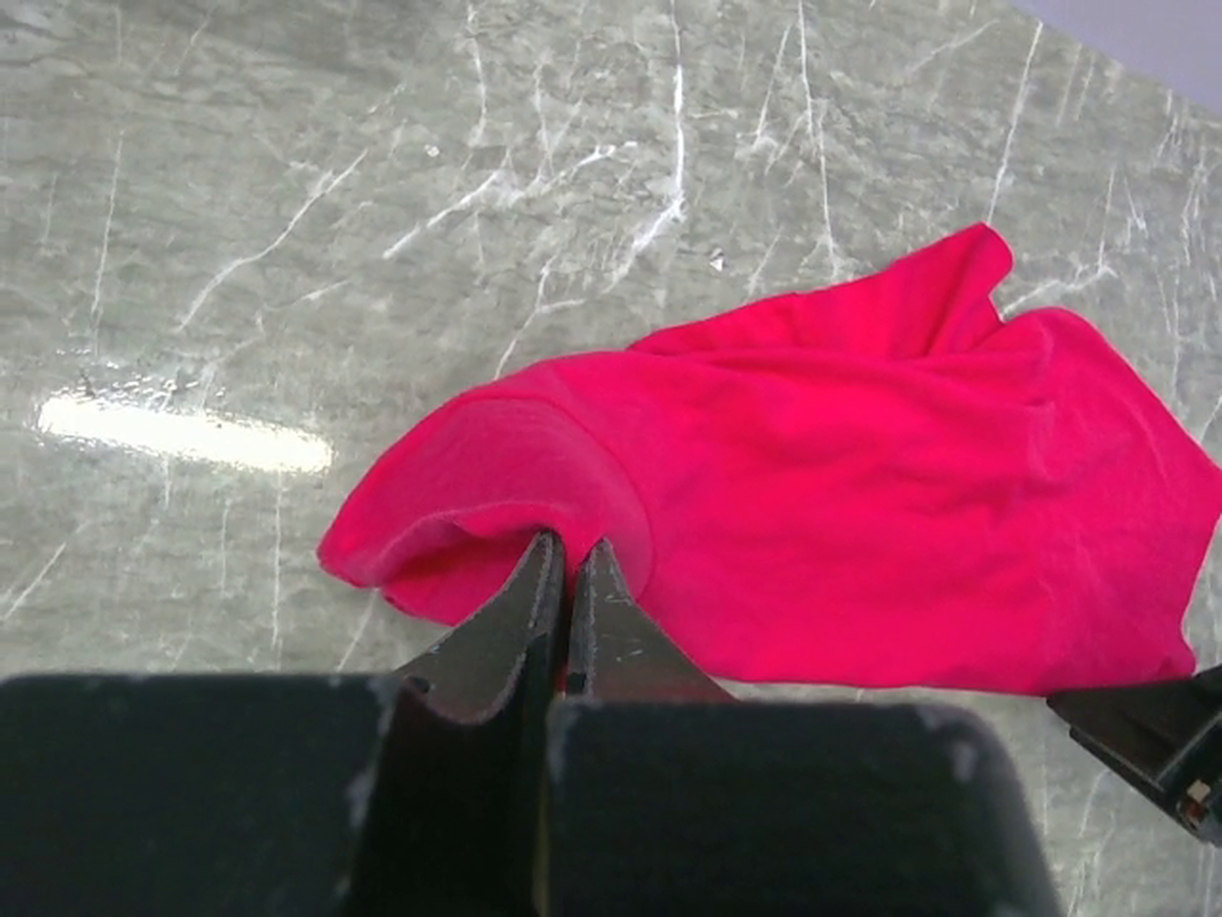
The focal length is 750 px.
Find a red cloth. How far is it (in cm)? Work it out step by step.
Pixel: (871, 482)
Opposite edges: (764, 678), (781, 296)
Span in the image = √((781 - 764)² + (678 - 296)²) = 382 px
Real span ≈ 22.9 cm
Distance from the camera = focal length · real span / span in the image = 750 · 22.9 / 382 = 45.0 cm
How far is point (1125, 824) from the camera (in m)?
0.533
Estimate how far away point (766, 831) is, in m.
0.030
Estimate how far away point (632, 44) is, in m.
0.453
